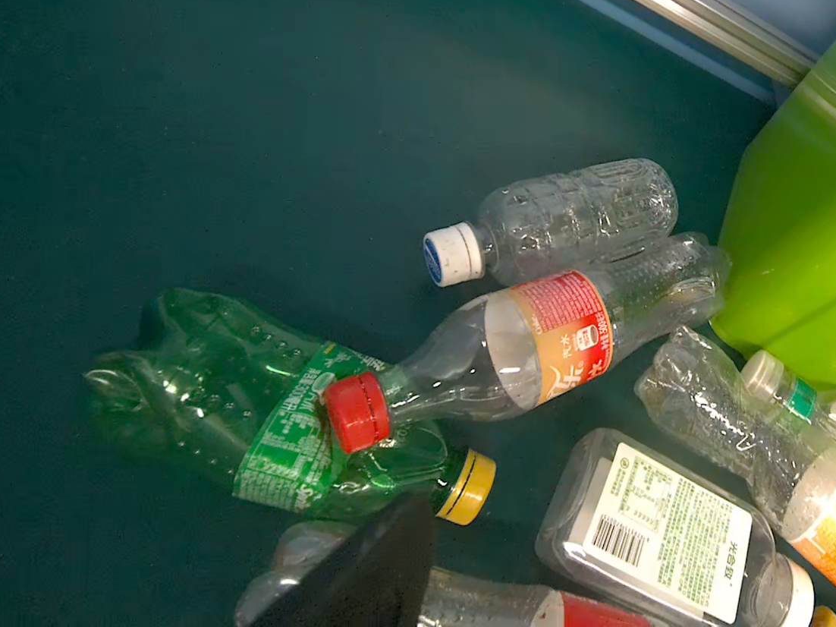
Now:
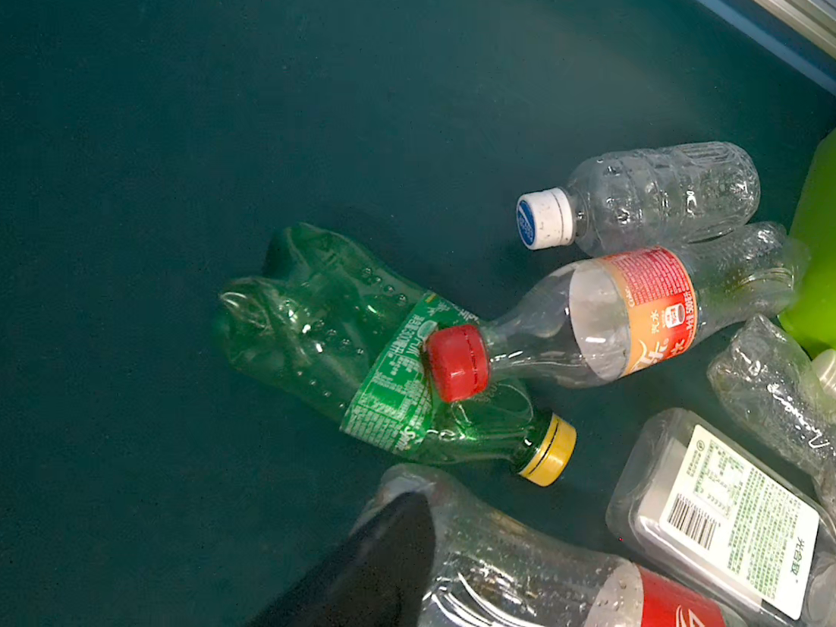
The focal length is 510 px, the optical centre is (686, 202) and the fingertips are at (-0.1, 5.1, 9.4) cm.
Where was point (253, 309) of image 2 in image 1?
[124, 384]
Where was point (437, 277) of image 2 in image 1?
[340, 325]
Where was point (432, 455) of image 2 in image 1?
[337, 509]
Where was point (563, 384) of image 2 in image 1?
[478, 419]
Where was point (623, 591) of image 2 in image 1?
[543, 620]
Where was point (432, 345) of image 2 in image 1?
[327, 398]
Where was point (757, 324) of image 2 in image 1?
[681, 335]
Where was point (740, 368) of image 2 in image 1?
[671, 379]
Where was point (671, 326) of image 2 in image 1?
[584, 348]
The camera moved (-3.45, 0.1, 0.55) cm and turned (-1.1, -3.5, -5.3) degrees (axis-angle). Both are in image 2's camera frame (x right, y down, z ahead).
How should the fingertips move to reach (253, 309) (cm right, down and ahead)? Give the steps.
Same point in image 1: (124, 384)
Lens distortion: small
With the camera's turn undone = (124, 384) rotated by (1.1, 3.5, 5.3) degrees = (179, 315)
Disparity in x = 179 - 253 = -74 px
Pixels from centre = 179 - 686 = -507 px
Depth = (focal length · move right - pixels from centre · move ahead) / disparity = (510 · (-3.45) - (-507) · 0.55) / (-74) = (-1759.5 - (-278.85)) / (-74) = -1480.65 / (-74) = 20.0 cm
Right of the camera ≈ -17.0 cm
Down from the camera ≈ 3.8 cm
From the fingertips = (right, down, depth) - fingertips = (-17.0, 3.8, 20.0) - (-0.1, 5.1, 9.4) = (-16.9, -1.3, 10.6) cm
Between the fingers? no
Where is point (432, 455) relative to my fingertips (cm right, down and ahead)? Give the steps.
Same point in image 1: (337, 509)
Lens distortion: small
With the camera's turn undone = (337, 509) rotated by (1.1, 3.5, 5.3) degrees = (360, 454)
Disparity in x = 360 - 432 = -72 px
Pixels from centre = 360 - 686 = -326 px
Depth = (focal length · move right - pixels from centre · move ahead) / disparity = (510 · (-3.45) - (-326) · 0.55) / (-72) = (-1759.5 - (-179.3)) / (-72) = -1580.2 / (-72) = 21.9 cm
Right of the camera ≈ -10.9 cm
Down from the camera ≈ 10.1 cm
From the fingertips = (right, down, depth) - fingertips = (-10.9, 10.1, 21.9) - (-0.1, 5.1, 9.4) = (-10.8, 5.0, 12.5) cm
Between the fingers? no
